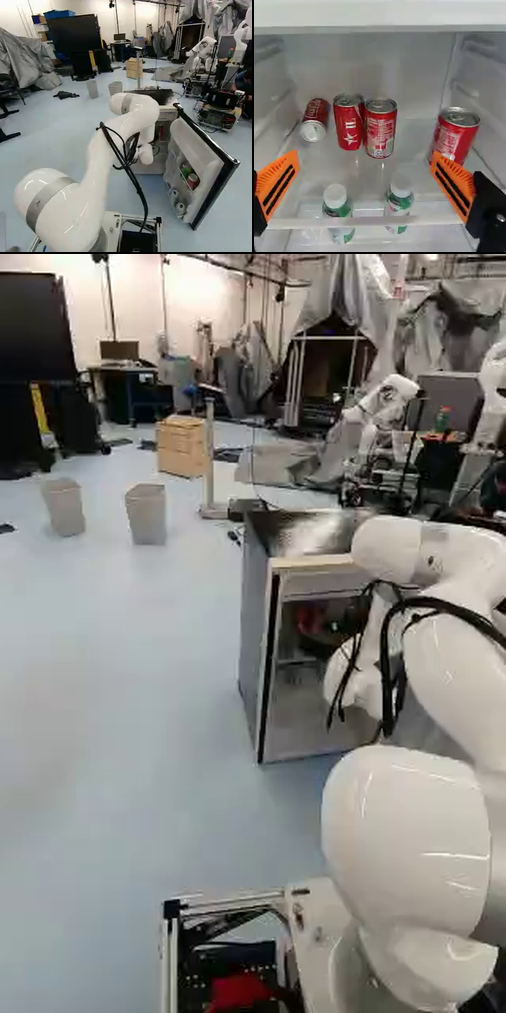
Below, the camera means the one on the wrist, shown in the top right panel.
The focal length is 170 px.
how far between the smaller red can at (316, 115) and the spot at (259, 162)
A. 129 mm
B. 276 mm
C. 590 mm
A. 129 mm
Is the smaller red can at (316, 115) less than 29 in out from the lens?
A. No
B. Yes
B. Yes
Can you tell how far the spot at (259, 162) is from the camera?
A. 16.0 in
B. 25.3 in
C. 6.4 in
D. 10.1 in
D. 10.1 in
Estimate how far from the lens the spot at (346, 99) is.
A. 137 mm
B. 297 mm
B. 297 mm
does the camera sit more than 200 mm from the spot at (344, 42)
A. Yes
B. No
A. Yes
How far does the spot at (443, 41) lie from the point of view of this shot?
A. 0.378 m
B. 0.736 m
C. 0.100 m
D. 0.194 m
A. 0.378 m
